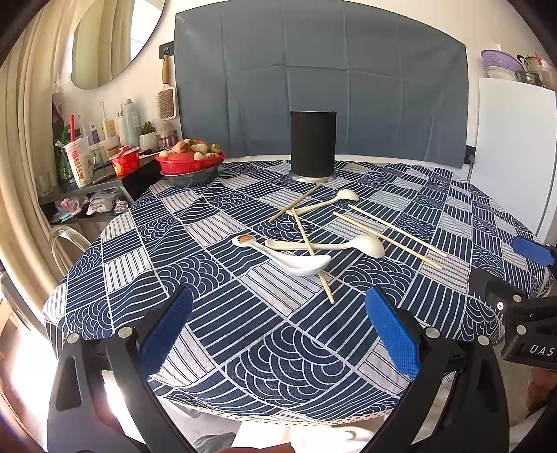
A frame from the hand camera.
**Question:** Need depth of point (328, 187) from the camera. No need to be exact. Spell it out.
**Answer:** forty-four centimetres

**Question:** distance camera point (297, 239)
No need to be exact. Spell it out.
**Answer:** twenty-eight centimetres

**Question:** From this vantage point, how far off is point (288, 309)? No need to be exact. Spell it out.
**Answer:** eighteen centimetres

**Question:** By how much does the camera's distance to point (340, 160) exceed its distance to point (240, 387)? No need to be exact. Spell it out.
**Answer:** fifty centimetres

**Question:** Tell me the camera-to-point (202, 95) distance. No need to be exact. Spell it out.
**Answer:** fifty-nine centimetres

